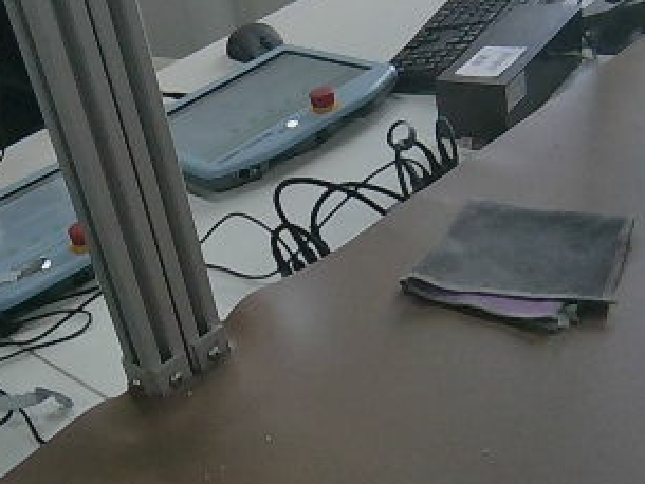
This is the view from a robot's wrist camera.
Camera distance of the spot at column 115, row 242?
Measured from the camera, the spot at column 115, row 242 is 558 millimeters away.
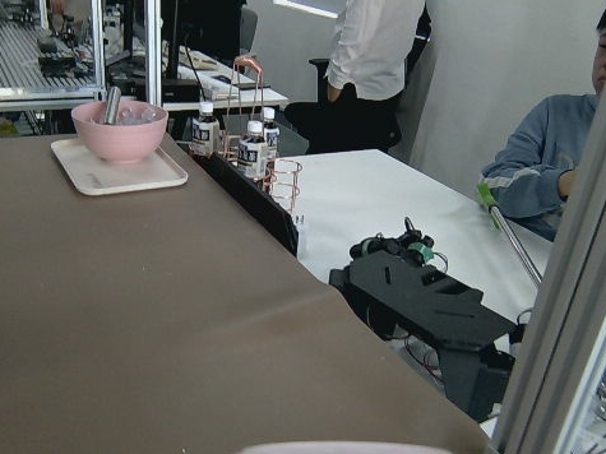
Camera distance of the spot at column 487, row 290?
Measured from the camera, the spot at column 487, row 290 is 1126 millimeters away.
